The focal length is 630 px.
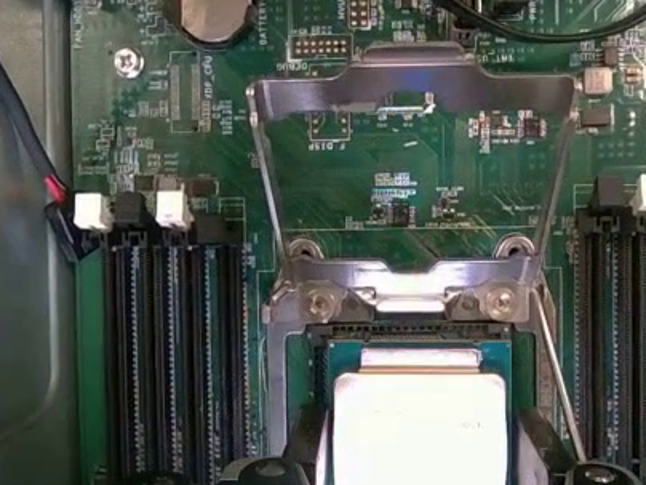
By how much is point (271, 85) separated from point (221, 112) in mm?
57

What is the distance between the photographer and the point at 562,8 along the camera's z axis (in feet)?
0.522

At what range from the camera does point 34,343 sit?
162 millimetres

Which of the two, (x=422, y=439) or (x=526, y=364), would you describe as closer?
(x=422, y=439)

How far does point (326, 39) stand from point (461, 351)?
0.088 metres

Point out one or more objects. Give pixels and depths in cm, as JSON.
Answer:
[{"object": "thin socket lever", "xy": [558, 376], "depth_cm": 14.9}, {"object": "cpu", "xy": [418, 460], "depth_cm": 13.9}, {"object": "motherboard socket", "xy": [303, 383], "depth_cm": 16.8}]

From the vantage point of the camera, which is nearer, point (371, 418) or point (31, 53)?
point (371, 418)

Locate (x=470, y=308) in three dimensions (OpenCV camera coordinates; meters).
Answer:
(0.038, 0.017, 0.157)

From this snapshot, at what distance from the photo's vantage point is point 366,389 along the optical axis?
0.463 feet

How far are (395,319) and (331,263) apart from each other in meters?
0.022

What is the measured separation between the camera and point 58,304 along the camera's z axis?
0.561 feet

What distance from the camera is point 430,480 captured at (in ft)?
0.454

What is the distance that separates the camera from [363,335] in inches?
6.28

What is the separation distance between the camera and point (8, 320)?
152 mm

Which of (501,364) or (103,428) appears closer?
(501,364)

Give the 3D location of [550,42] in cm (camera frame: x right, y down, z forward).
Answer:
(5.4, -4.7, 14.5)

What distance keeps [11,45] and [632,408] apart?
0.586 ft

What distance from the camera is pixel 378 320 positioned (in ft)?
0.527
